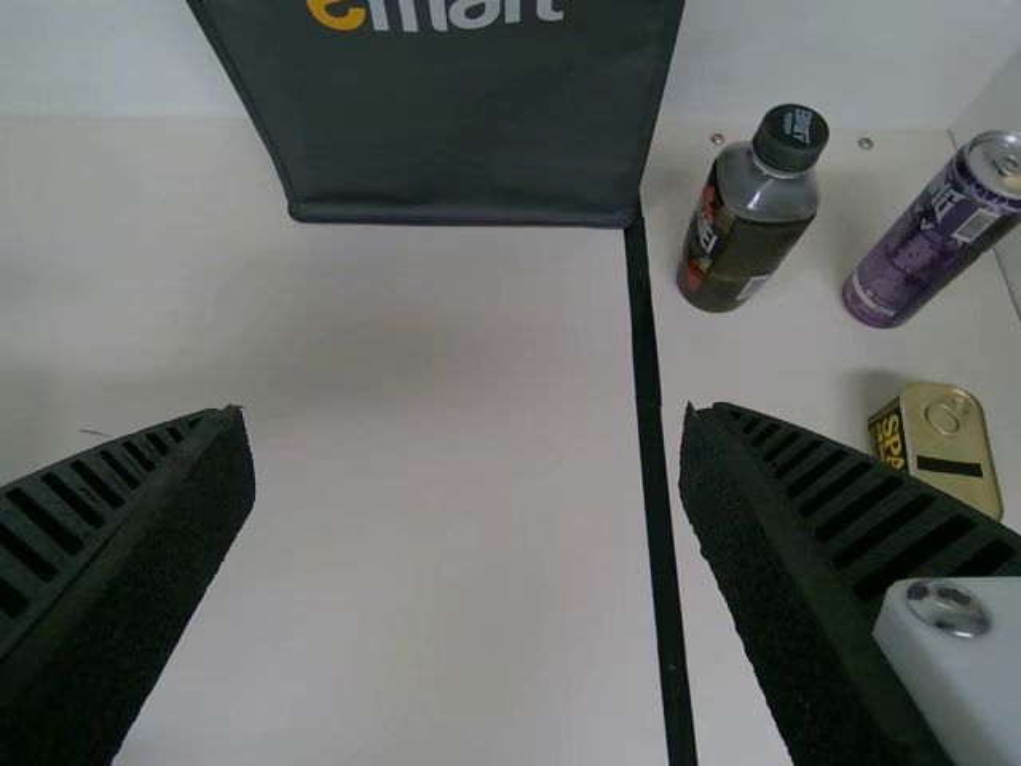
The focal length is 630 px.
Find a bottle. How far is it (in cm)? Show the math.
Pixel: (760, 192)
Edges: (703, 188), (806, 228)
Apparent span = √((806 − 703)² + (228 − 188)²) = 110 px
True span ≈ 7.2 cm
Depth = focal length × true span ÷ apparent span = 630 × 7.2 ÷ 110 = 41.2 cm
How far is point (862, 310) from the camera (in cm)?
49.8
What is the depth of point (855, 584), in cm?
7.0
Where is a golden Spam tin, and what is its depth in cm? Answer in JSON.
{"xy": [930, 434], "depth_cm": 41.7}
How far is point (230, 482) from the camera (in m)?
0.104
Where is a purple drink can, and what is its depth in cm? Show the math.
Pixel: (969, 206)
Edges: (914, 202), (973, 261)
Apparent span = √((973 − 914)² + (261 − 202)²) = 83 px
True span ≈ 5.4 cm
Depth = focal length × true span ÷ apparent span = 630 × 5.4 ÷ 83 = 41.0 cm
